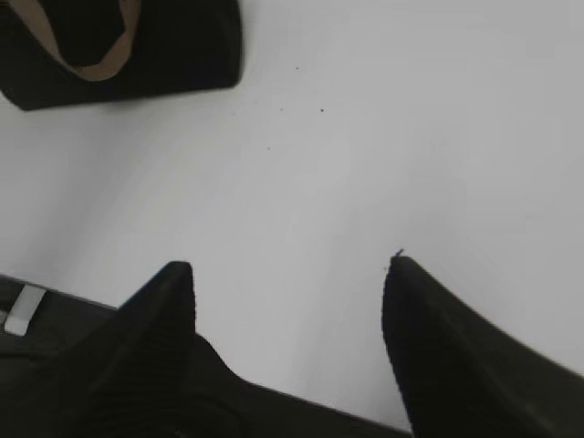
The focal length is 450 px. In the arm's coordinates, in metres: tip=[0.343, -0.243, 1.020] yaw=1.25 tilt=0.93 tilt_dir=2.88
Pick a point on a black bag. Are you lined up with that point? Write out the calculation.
Black bag: at (67, 50)
Going straight down, the gripper lands at: (310, 393)
Gap right in the image: about -0.231 m
Gap up in the image: about 0.321 m
Image right, in the arm's axes = (cos(yaw), sin(yaw)) = (cos(1.25), sin(1.25)) = (0.315, 0.949)
Image up, in the arm's axes = (-sin(yaw), cos(yaw)) = (-0.949, 0.315)
Move = gap right * image right + gap up * image up = -0.231 * (0.315, 0.949) + 0.321 * (-0.949, 0.315) = (-0.377, -0.118) m
New position = tip + move = (0.343, -0.243) + (-0.377, -0.118) = (-0.034, -0.361) m
Distance to move = sqrt((-0.377)^2 + (-0.118)^2) = 0.395 m
Lined up (within 0.02 m)? 0.395 >= 0.02, so no
